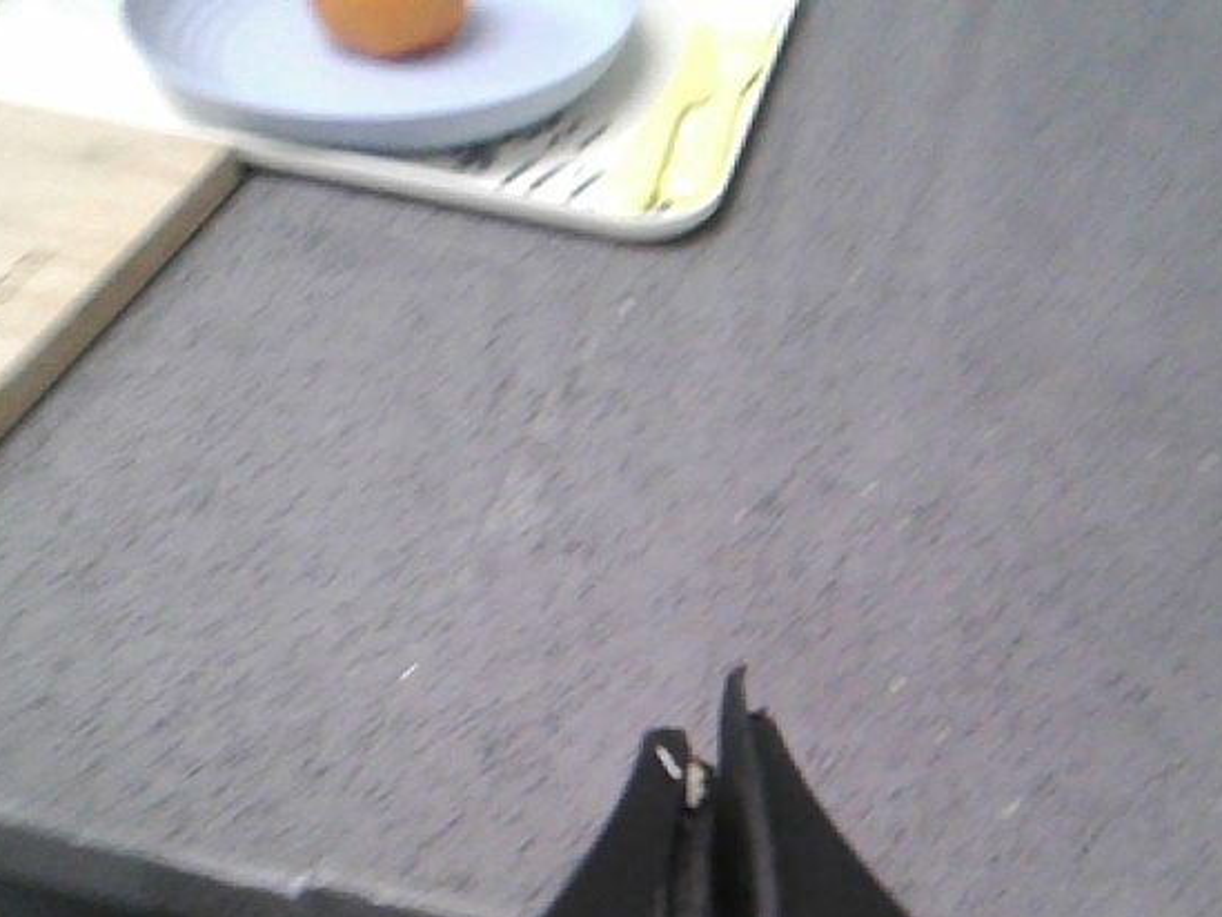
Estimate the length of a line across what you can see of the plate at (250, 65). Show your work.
Actual span ≈ 17.9 cm
Opposite edges: (156, 75), (599, 75)
Span in the image = 599 - 156 = 443 px
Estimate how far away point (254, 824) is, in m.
0.27
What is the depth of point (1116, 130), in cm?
52.7
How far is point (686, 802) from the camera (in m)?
0.10
